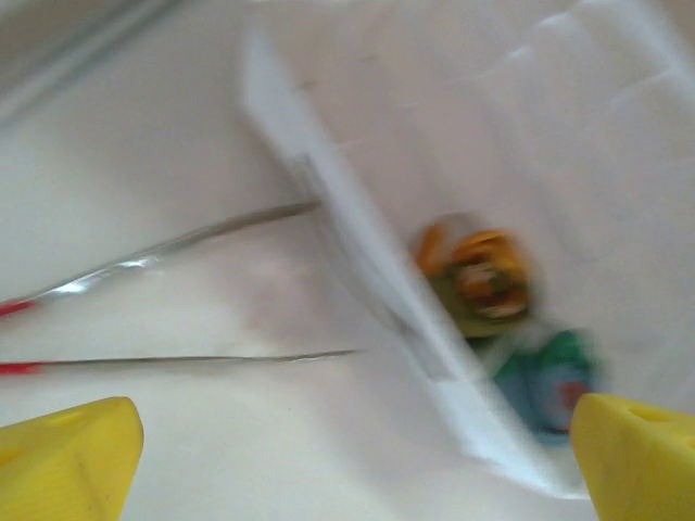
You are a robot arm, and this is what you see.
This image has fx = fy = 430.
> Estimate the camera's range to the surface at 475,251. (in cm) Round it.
It's roughly 27 cm from the lens.
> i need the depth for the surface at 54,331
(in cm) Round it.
Maybe 26 cm.
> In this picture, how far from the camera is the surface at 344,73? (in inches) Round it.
Roughly 13 in from the viewpoint.
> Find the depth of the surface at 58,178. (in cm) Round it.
Its depth is about 28 cm.
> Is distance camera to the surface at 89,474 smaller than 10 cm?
yes
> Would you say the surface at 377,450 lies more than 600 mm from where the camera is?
no
